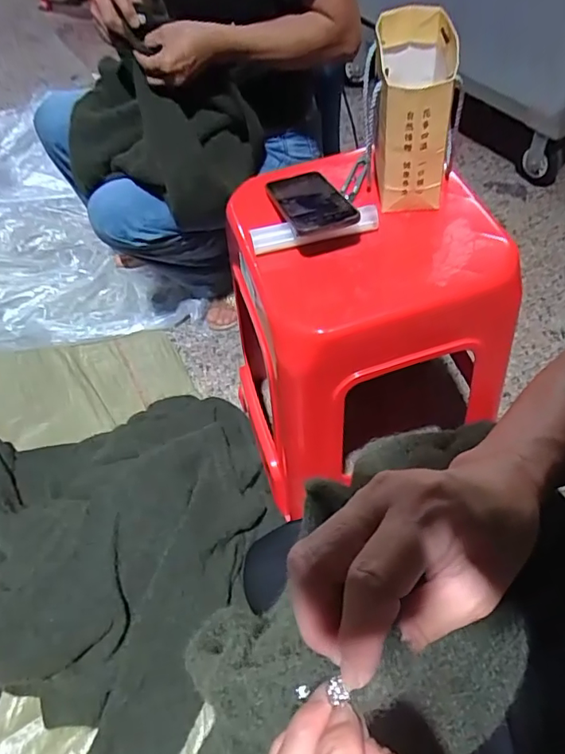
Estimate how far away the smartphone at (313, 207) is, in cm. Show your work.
Edge pixels: (267, 186), (359, 220)
True size parallel to the image plane: about 12.1 cm
Size in the image = sqrt((359 - 267)^2 + (220 - 186)^2) = 98 px
Focal length: about 510 px
Distance from the camera = focal length * true size / size in the image = 510 * 12.1 / 98 = 63.0 cm
